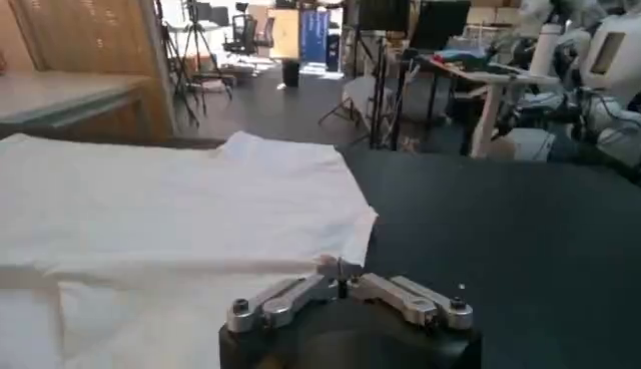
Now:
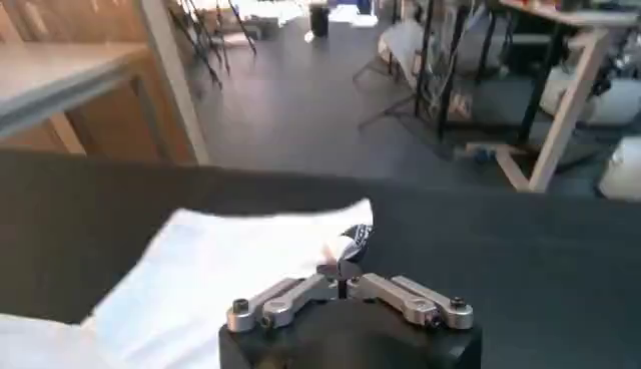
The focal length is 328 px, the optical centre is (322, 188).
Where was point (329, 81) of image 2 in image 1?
[297, 124]
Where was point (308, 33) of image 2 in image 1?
[280, 83]
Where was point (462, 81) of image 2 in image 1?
[414, 128]
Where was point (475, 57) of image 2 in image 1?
[423, 108]
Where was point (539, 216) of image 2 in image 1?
[388, 158]
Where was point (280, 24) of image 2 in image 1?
[255, 74]
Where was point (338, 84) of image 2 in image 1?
[305, 126]
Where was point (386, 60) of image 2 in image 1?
[348, 107]
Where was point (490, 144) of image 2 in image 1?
hidden
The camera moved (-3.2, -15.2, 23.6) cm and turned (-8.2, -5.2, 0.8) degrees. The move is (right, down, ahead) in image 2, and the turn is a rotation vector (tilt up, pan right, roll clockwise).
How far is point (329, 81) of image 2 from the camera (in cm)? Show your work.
Same point in image 1: (297, 124)
Lens distortion: small
Corrected for the turn = (297, 124) rotated by (8.2, 5.2, -0.8) degrees = (325, 74)
Parallax in y = 74 - 81 = -7 px, too small to triangulate
Depth by eye ~ 313.5 cm
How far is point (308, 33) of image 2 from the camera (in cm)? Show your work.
Same point in image 1: (280, 83)
Lens distortion: small
Corrected for the turn = (280, 83) rotated by (8.2, 5.2, -0.8) degrees = (307, 30)
Parallax in y = 30 - 33 = -3 px, too small to triangulate
Depth by eye ~ 494.8 cm
